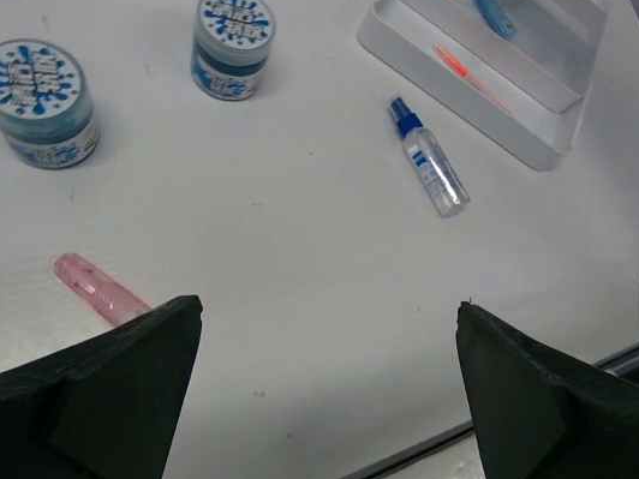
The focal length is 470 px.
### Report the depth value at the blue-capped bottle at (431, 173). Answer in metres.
0.462 m

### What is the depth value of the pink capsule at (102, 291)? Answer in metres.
0.352 m

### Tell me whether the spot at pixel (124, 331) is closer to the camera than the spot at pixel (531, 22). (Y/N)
Y

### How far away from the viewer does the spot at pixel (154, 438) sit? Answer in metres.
0.117 m

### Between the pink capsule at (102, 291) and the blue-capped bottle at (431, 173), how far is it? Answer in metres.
0.309 m

